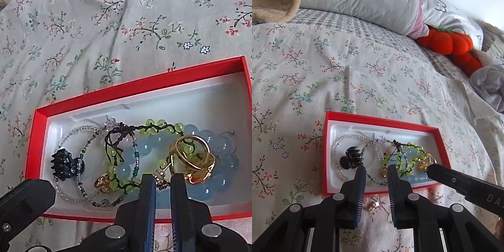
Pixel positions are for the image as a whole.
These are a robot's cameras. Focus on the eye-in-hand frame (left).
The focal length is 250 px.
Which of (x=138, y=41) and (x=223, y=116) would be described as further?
(x=138, y=41)

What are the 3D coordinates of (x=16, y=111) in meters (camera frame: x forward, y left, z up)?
(0.360, 0.167, 0.020)

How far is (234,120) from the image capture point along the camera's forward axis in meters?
0.142

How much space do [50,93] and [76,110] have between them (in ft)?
0.384

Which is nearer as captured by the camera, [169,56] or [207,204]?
[207,204]

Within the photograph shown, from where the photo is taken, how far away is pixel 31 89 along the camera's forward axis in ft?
1.183

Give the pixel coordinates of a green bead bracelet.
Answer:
[154, 125]

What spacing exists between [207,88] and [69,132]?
12.4 cm

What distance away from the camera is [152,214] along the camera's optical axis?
0.092 metres

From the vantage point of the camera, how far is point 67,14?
0.405 metres

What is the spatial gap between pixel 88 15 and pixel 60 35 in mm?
63

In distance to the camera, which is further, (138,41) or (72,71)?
(72,71)

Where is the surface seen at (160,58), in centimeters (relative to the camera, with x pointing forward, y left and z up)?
(23.9, -3.3, 6.5)

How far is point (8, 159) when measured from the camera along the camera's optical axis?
331 millimetres

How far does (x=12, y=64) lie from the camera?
455 mm

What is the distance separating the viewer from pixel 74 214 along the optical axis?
177 millimetres

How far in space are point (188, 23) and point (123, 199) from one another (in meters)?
0.182

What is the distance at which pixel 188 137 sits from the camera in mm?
146
